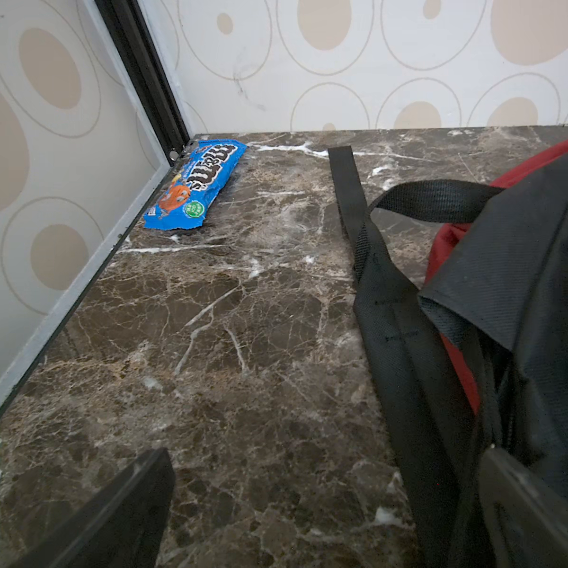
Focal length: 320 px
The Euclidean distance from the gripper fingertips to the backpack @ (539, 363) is 3.7 inches.
